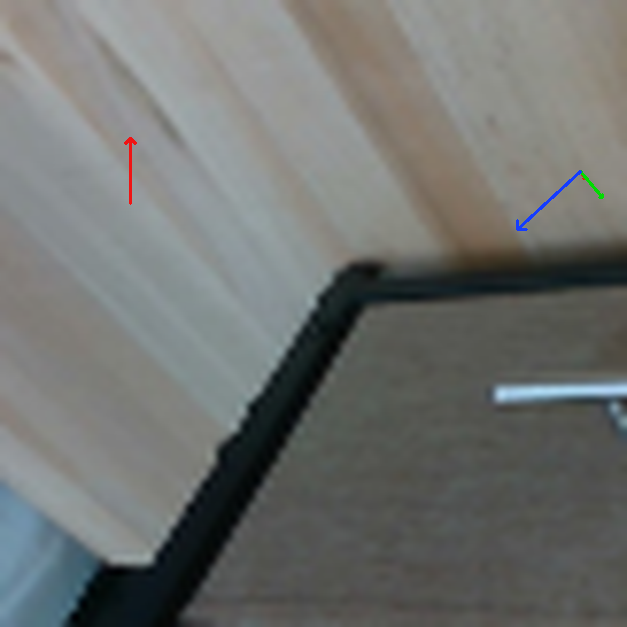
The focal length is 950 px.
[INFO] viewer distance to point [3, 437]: 29.3 inches
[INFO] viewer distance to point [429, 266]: 21.3 inches
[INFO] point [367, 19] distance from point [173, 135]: 4.2 inches
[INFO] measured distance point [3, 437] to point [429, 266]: 13.0 inches
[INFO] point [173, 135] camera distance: 20.2 inches
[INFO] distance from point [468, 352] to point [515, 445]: 2.7 inches
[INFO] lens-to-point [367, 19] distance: 17.6 inches
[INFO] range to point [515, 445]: 16.3 inches
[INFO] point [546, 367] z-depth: 17.6 inches
